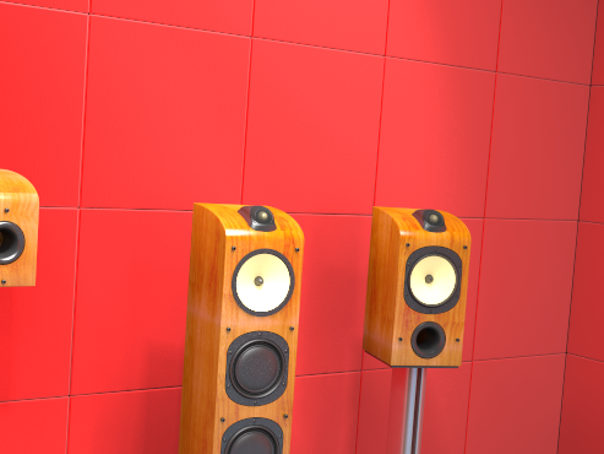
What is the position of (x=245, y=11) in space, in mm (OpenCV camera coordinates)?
(-159, -608, 3089)

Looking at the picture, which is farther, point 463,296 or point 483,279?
point 483,279

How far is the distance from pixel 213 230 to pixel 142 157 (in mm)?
458

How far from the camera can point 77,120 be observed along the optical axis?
9.26 feet

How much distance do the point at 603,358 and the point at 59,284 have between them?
2.07 metres

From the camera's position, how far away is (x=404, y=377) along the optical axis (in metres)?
2.94

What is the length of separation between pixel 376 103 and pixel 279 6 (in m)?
0.46

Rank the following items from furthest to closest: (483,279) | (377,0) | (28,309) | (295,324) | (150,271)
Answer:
(483,279), (377,0), (150,271), (28,309), (295,324)

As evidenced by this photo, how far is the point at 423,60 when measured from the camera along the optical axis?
3500 mm

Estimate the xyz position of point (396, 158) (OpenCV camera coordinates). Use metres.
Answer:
(0.30, -0.22, 3.47)

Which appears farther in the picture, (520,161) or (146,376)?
(520,161)

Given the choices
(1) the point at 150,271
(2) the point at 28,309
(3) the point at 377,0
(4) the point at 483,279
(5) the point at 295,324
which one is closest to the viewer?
(5) the point at 295,324

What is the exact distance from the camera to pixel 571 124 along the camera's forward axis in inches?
156

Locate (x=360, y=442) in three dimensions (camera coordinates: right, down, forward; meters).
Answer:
(0.19, 0.70, 3.50)

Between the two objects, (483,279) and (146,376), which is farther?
(483,279)

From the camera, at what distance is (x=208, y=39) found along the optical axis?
9.93 ft

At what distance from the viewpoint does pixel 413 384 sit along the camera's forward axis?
2.93 metres

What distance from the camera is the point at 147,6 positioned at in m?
2.91

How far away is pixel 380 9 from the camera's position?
3.38m

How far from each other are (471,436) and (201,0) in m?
1.80

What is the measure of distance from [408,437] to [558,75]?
1593 millimetres

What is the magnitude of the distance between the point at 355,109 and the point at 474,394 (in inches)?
44.6

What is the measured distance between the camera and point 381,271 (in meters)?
2.95
